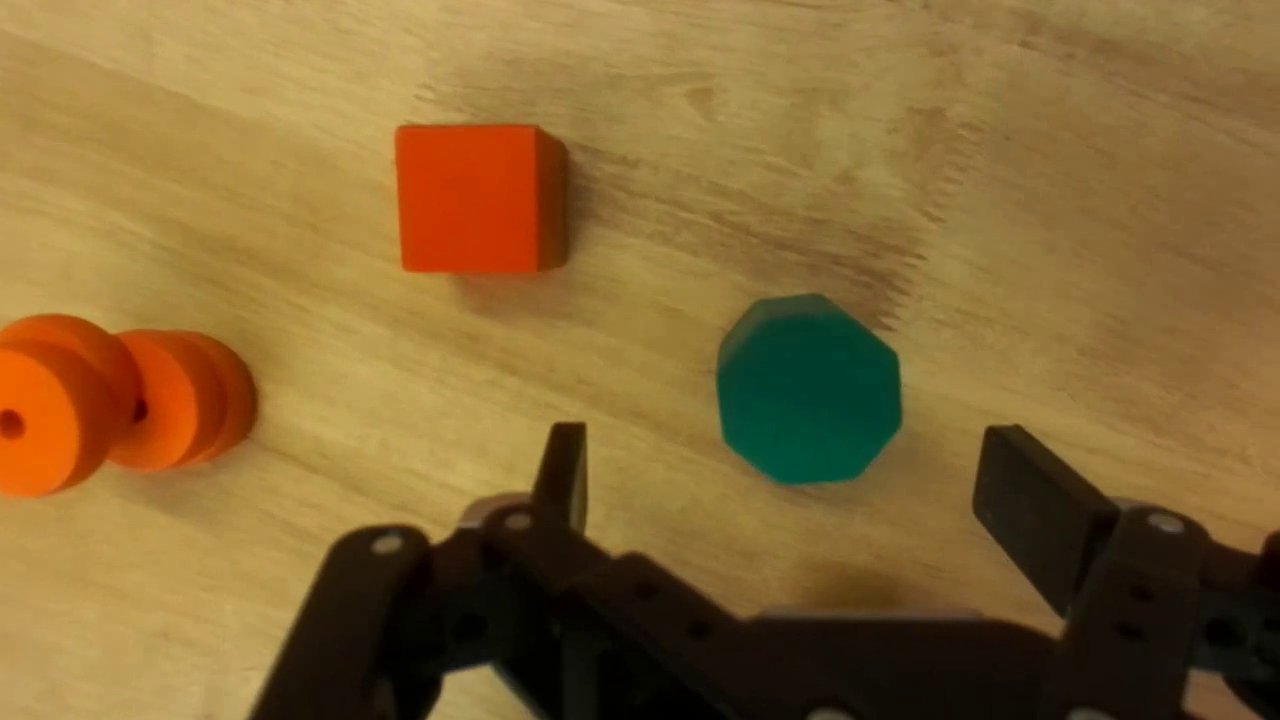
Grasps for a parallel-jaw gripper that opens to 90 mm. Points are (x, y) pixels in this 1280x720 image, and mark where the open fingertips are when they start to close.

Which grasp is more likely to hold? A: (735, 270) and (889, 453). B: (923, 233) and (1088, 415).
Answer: A

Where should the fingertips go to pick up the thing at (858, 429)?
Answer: [[685, 432], [911, 317]]

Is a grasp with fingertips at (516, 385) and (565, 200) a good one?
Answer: No

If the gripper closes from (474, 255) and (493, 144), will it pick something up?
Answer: No

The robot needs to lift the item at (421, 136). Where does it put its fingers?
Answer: [[393, 202], [606, 203]]

